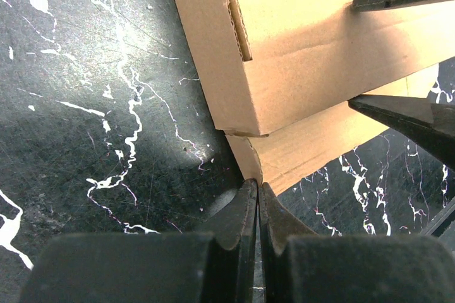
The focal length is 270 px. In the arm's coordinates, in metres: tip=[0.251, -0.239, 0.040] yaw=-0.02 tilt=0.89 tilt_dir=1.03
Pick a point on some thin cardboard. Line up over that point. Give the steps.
Thin cardboard: pixel (279, 158)
Spot straight below the gripper: (237, 178)
Offset right in the picture ≈ 0.024 m
Offset up in the picture ≈ 0.011 m
Picture right, in the arm's axes = (cos(yaw), sin(yaw)) = (cos(-0.02), sin(-0.02)) = (1.000, -0.020)
Picture up, in the arm's axes = (-sin(yaw), cos(yaw)) = (0.020, 1.000)
Move = offset right × picture right + offset up × picture up = 0.024 × (1.000, -0.020) + 0.011 × (0.020, 1.000) = (0.024, 0.011) m
Target = tip + move = (0.251, -0.239) + (0.024, 0.011) = (0.275, -0.228) m
Length of the move = √(0.024² + 0.011²) = 0.026 m
Already lined up (within 0.02 m)? 0.026 ≥ 0.02, so no
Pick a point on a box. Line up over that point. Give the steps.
Box: pixel (291, 55)
Spot straight below the gripper: (237, 178)
Offset right in the picture ≈ 0.000 m
Offset up in the picture ≈ 0.063 m
Picture right, in the arm's axes = (cos(yaw), sin(yaw)) = (cos(-0.02), sin(-0.02)) = (1.000, -0.020)
Picture up, in the arm's axes = (-sin(yaw), cos(yaw)) = (0.020, 1.000)
Move = offset right × picture right + offset up × picture up = 0.000 × (1.000, -0.020) + 0.063 × (0.020, 1.000) = (0.001, 0.063) m
Target = tip + move = (0.251, -0.239) + (0.001, 0.063) = (0.252, -0.176) m
Length of the move = √(0.001² + 0.063²) = 0.063 m
Already lined up (within 0.02 m)? 0.063 ≥ 0.02, so no
